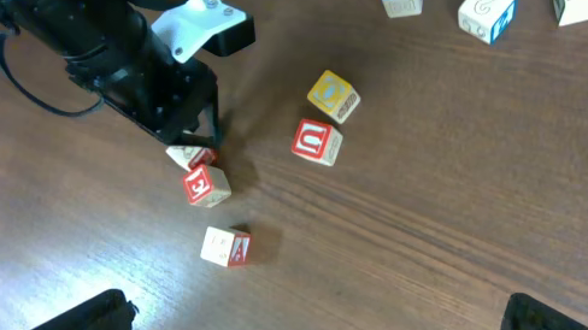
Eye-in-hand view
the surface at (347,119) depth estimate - 14.0 inches.
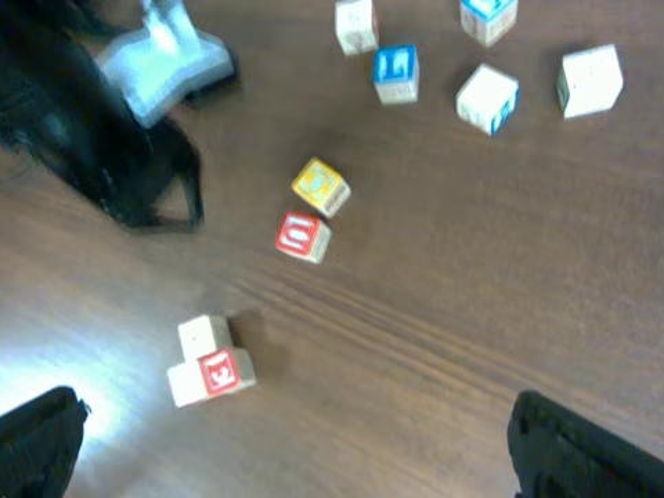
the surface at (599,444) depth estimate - 2.9 inches.
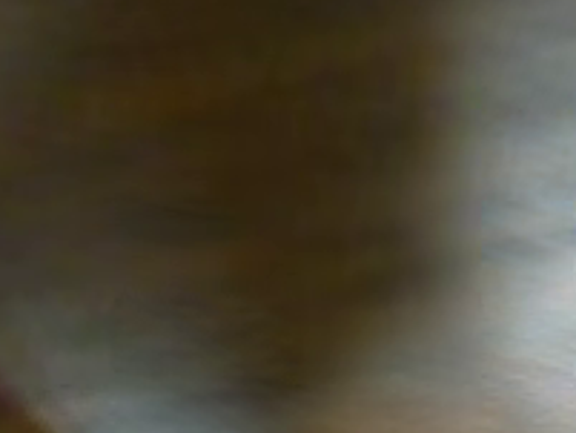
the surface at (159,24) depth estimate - 2.9 inches.
